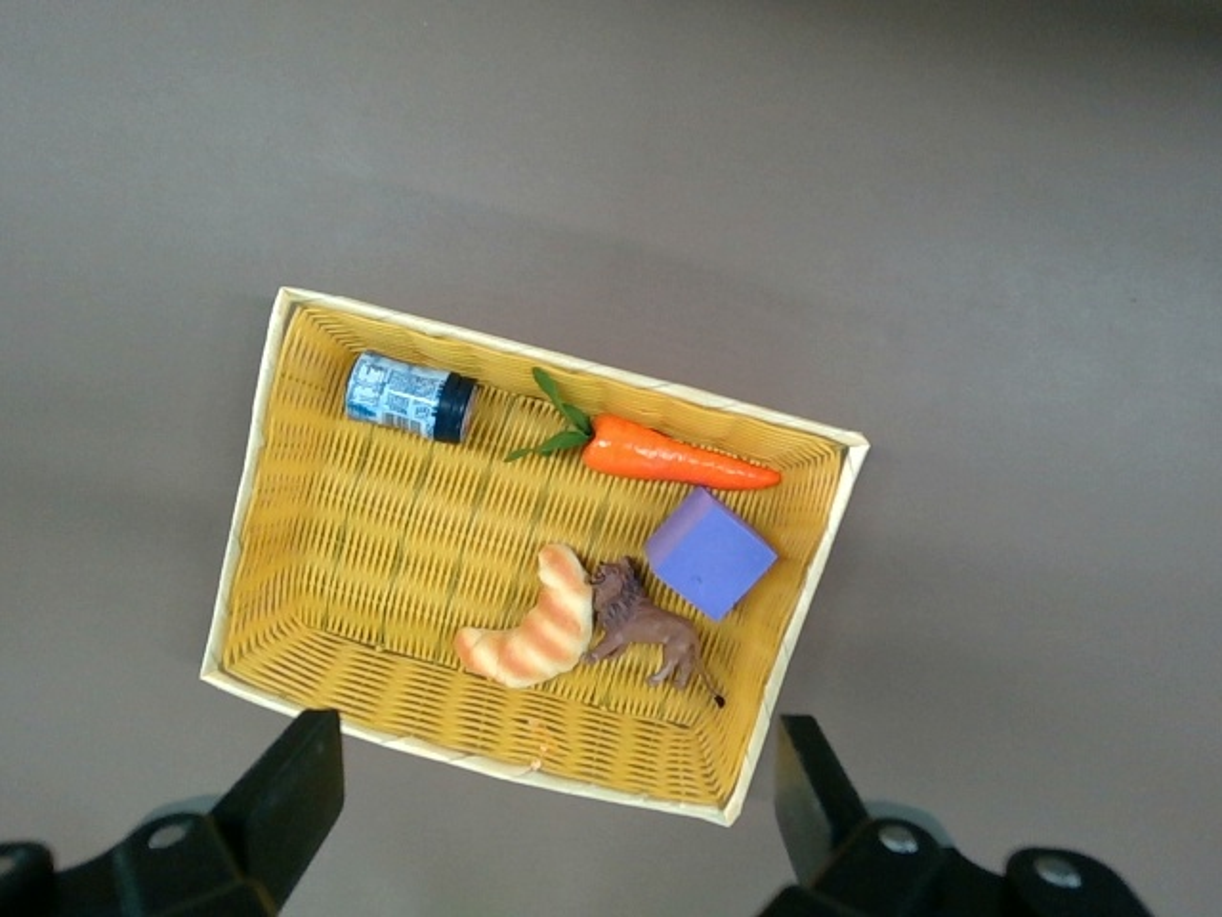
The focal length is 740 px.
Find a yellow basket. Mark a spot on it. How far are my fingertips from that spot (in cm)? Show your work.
Where the fingertips would meet: at (567, 730), depth ≈ 16.4 cm
Yellow basket: at (363, 554), depth ≈ 54.8 cm
Forward = object depth - fingertip depth = 54.8 - 16.4 = 38.4 cm
Right of the fingertips ≈ -17.6 cm
Down from the fingertips ≈ 1.0 cm
Total distance = √(forward² + right² + down²) = √(38.4² + (-17.6)² + 1.0²) = 42.3 cm
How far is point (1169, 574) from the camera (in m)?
0.553
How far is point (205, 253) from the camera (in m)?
0.516
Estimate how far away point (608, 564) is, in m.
0.523
